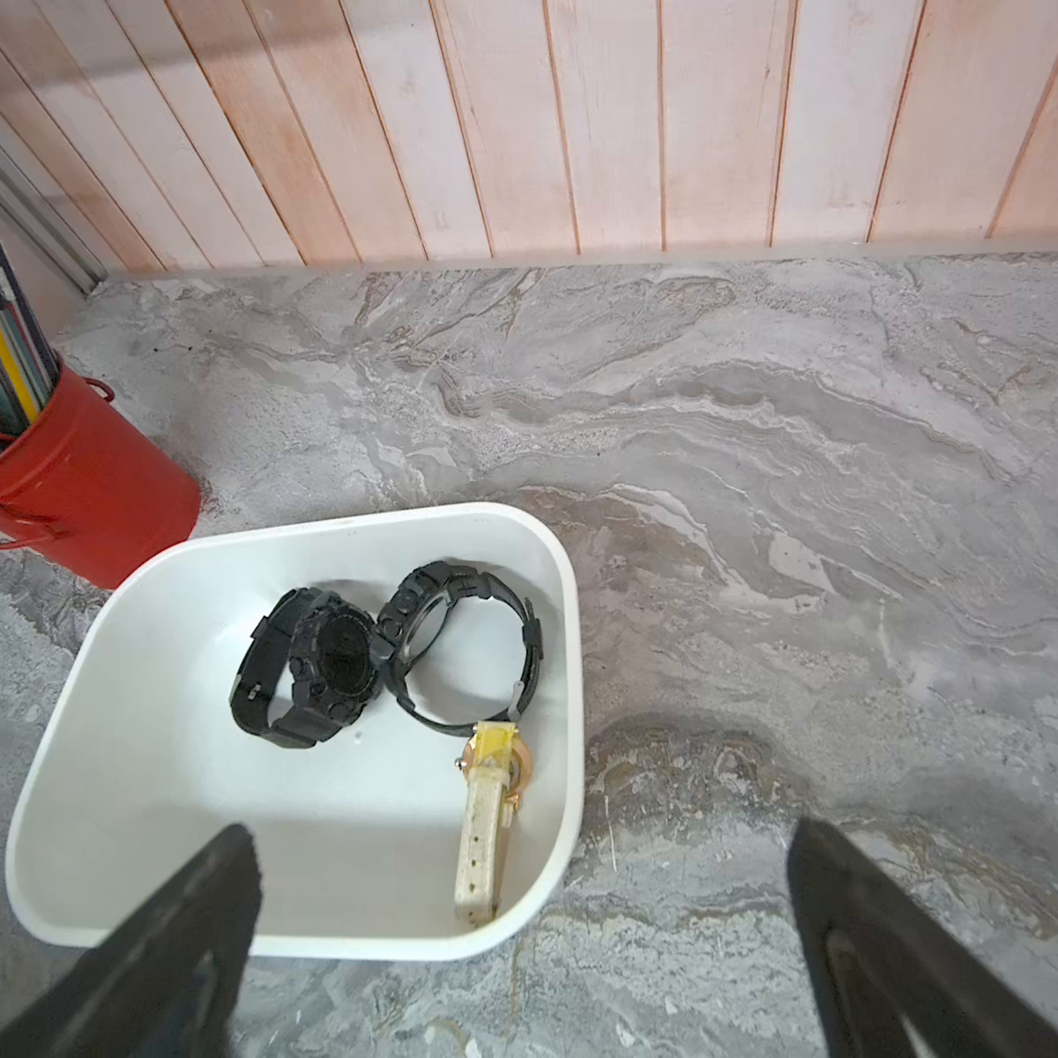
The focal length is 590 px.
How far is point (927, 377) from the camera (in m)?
0.337
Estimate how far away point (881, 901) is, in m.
0.071
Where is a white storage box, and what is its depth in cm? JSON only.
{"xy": [150, 769], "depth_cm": 30.5}
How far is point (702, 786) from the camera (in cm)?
26.0
